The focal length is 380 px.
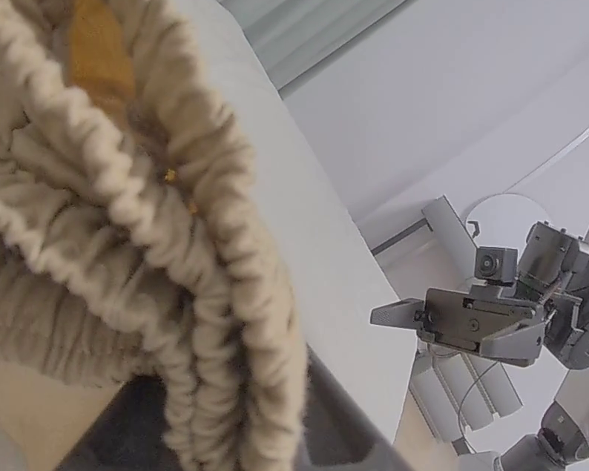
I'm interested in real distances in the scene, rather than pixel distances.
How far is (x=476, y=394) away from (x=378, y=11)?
2.32 m

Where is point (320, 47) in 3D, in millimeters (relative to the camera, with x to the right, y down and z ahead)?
(170, -1027, 1983)

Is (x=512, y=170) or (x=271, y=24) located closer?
(x=271, y=24)

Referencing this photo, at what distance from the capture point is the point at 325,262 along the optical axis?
0.75m

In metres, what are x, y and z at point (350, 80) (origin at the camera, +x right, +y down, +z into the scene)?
(0.347, -0.876, 2.118)

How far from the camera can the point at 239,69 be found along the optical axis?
1028mm

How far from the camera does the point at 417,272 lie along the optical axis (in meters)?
2.72

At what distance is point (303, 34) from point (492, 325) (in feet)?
6.05

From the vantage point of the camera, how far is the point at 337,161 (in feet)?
7.25

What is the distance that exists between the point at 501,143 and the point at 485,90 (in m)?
0.69

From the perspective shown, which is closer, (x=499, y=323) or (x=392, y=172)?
(x=499, y=323)

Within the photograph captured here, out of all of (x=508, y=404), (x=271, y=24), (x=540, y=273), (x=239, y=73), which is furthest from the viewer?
(x=508, y=404)

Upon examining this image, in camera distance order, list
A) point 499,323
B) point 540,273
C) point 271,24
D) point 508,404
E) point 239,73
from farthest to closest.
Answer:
point 508,404 → point 271,24 → point 239,73 → point 540,273 → point 499,323

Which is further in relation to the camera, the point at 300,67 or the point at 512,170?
the point at 512,170

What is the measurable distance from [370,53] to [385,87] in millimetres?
223

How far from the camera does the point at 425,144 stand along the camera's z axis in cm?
208.9

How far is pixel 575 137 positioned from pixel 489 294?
279.9cm

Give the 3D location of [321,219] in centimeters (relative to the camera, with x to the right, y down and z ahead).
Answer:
(6.2, -3.6, 90.3)

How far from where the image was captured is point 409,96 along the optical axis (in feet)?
6.76

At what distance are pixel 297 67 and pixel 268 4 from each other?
0.53 metres

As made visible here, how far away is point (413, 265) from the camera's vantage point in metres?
2.72

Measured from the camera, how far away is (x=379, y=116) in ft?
6.95

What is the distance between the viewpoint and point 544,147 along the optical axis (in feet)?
8.03
